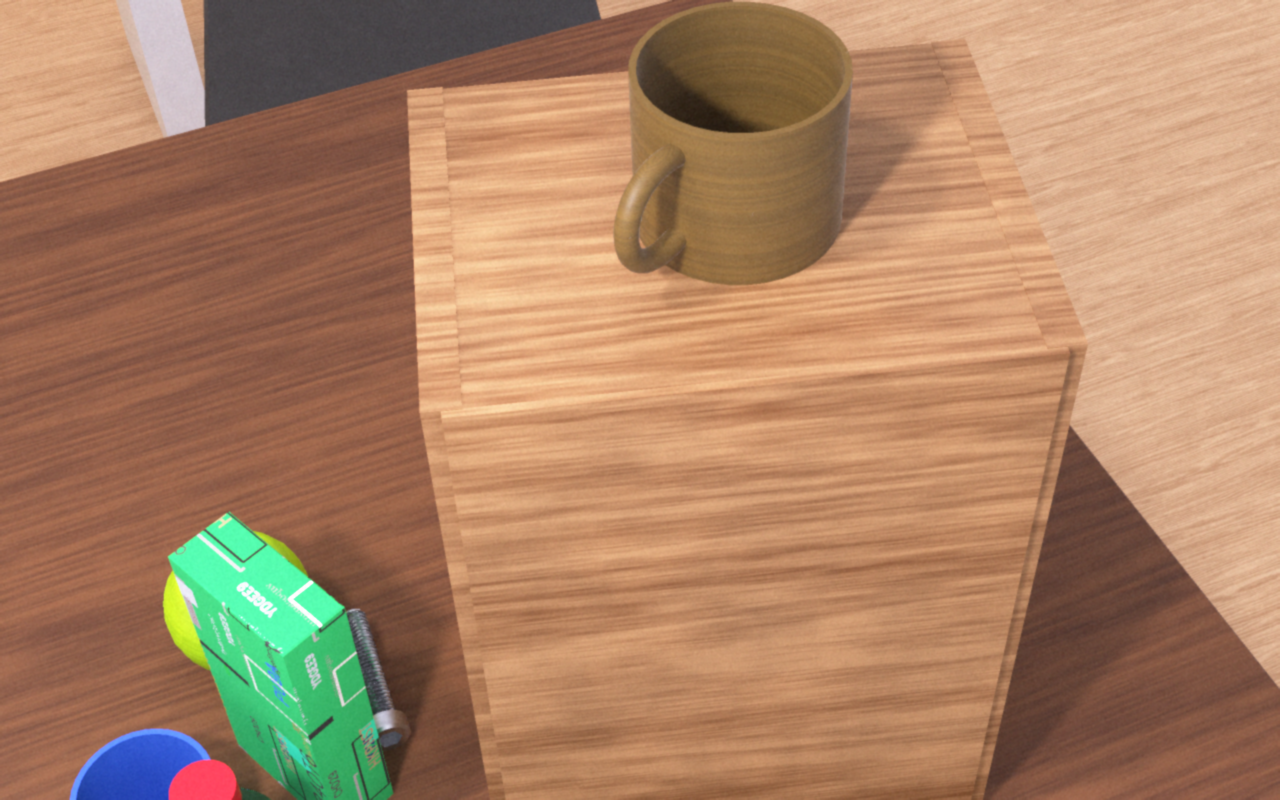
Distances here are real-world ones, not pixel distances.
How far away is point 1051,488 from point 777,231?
6.67 inches

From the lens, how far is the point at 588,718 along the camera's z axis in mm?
829

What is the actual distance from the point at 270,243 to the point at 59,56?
5.266 ft

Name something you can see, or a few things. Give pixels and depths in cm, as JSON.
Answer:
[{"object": "bolt", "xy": [377, 685], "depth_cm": 99.1}]

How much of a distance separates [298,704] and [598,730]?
146mm

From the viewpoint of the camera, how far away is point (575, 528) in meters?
0.721

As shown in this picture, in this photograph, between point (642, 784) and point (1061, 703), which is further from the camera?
point (1061, 703)

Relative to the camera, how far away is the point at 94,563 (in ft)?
3.540

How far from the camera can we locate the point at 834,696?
83.9 cm

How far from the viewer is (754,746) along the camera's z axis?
34.04 inches

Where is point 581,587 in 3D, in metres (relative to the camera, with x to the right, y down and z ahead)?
(-0.025, 0.081, 0.752)

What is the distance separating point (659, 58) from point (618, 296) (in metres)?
0.098

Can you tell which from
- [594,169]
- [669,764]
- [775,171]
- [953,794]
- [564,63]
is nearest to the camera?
[775,171]

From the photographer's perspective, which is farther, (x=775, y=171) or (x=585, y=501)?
(x=585, y=501)

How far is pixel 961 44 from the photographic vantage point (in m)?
0.811

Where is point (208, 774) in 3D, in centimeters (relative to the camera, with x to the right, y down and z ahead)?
(-19.5, 16.9, 78.9)

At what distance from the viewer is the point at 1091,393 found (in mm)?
2159

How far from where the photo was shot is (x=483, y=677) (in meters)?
0.800
